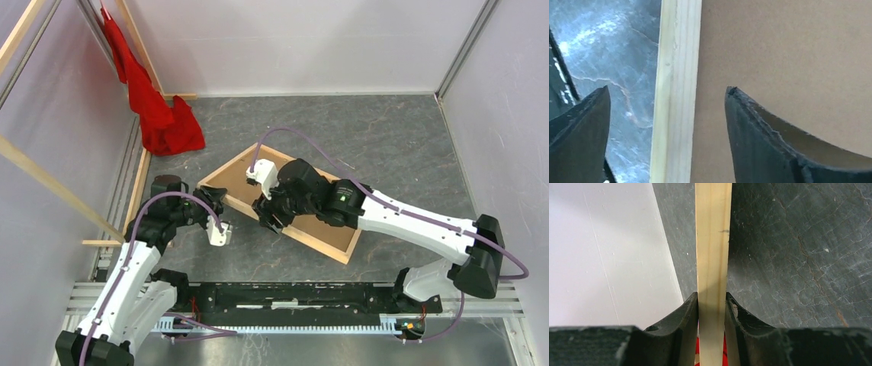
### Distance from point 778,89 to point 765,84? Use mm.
10 mm

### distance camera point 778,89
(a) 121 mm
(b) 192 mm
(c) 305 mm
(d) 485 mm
(b) 192 mm

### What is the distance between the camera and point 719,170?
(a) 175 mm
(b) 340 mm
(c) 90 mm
(a) 175 mm

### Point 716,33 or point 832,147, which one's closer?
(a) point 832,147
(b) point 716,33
(a) point 832,147

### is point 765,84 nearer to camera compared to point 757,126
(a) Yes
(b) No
(b) No

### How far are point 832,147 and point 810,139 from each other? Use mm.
7 mm

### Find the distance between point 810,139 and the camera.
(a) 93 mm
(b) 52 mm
(a) 93 mm

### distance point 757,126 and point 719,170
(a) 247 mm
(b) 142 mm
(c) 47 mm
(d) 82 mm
(d) 82 mm

